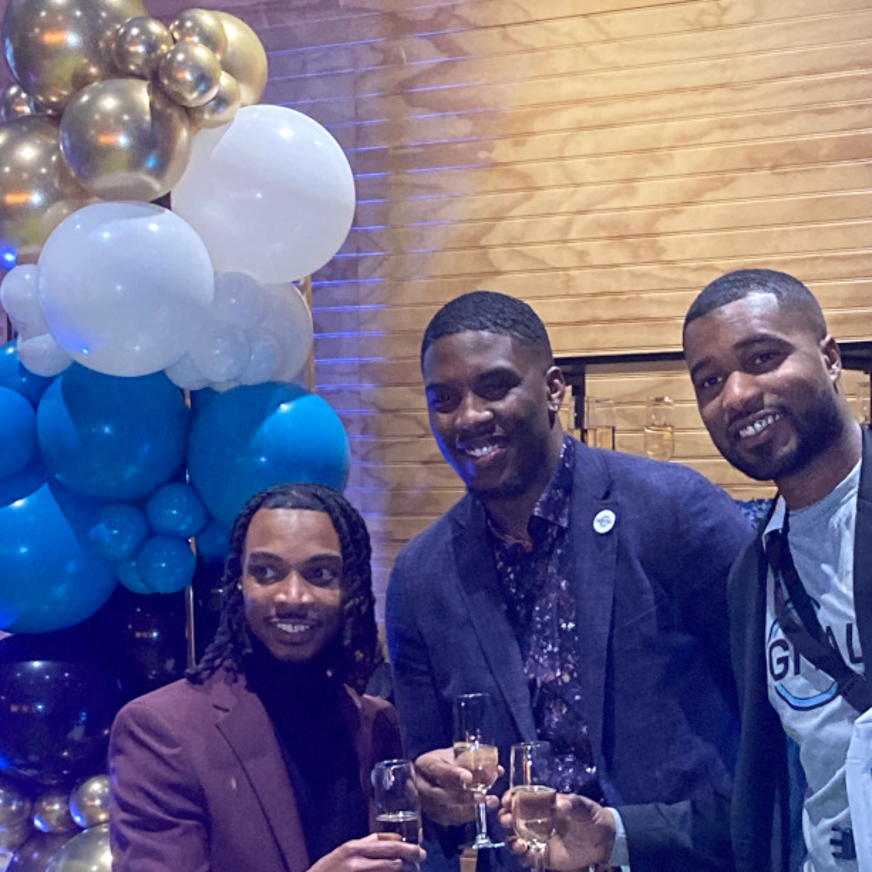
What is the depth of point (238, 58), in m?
3.11
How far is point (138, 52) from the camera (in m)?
2.88
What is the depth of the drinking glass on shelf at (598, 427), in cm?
374.6
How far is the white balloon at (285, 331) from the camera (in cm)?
318.4
